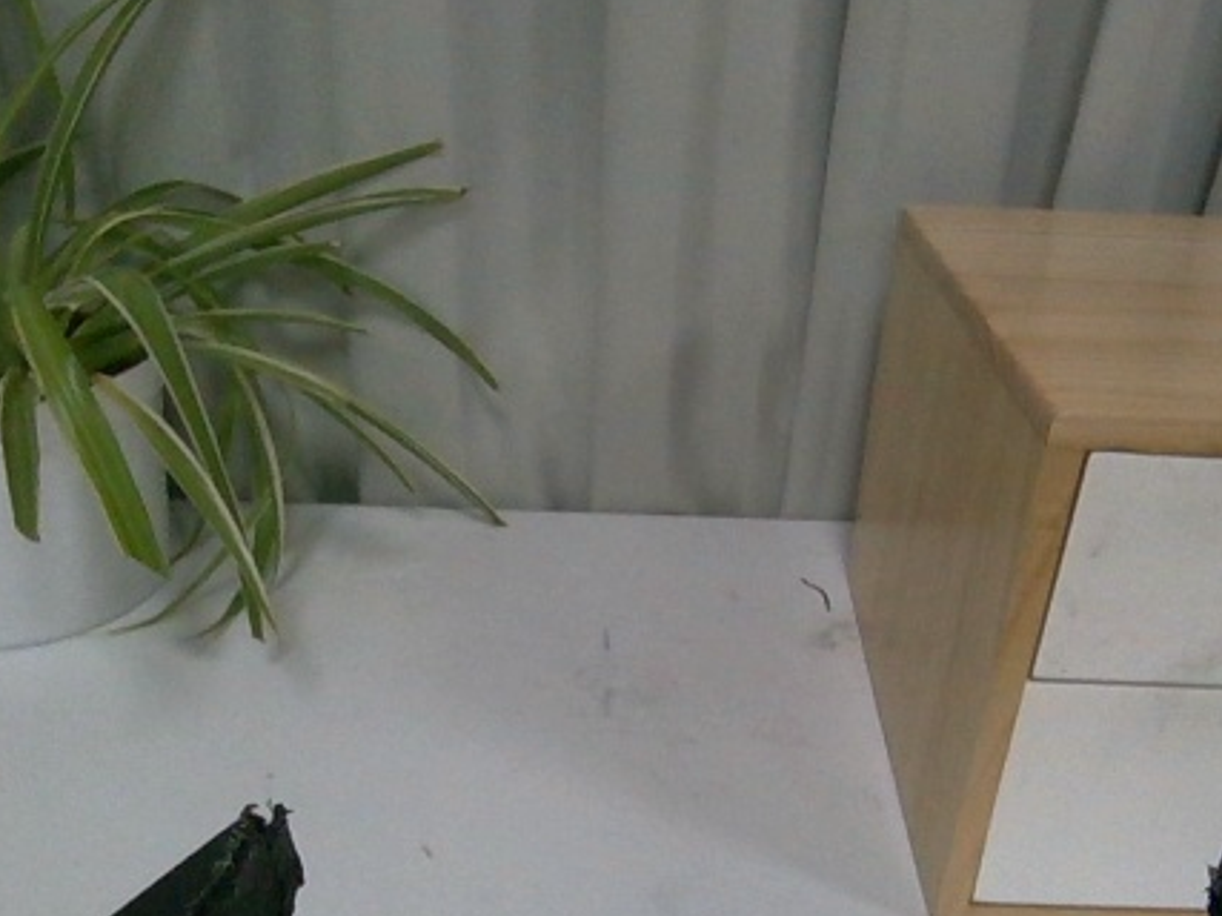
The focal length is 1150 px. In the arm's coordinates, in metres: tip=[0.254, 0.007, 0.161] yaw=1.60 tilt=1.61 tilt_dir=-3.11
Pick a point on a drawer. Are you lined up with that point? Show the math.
Drawer: pixel (1177, 571)
Where the gripper would land if lowered straight down: below the image
Error right in the image ≈ 0.161 m
Error up in the image ≈ 0.225 m
Image right, in the arm's axes = (cos(yaw), sin(yaw)) = (cos(1.60), sin(1.60)) = (-0.029, 1.000)
Image up, in the arm's axes = (-sin(yaw), cos(yaw)) = (-1.000, -0.029)
Move = error right * image right + error up * image up = 0.161 * (-0.029, 1.000) + 0.225 * (-1.000, -0.029) = (-0.230, 0.154) m
New position = tip + move = (0.254, 0.007) + (-0.230, 0.154) = (0.024, 0.161) m
Distance to move = sqrt((-0.230)^2 + 0.154^2) = 0.277 m
Lined up (within 0.02 m)? 0.277 >= 0.02, so no
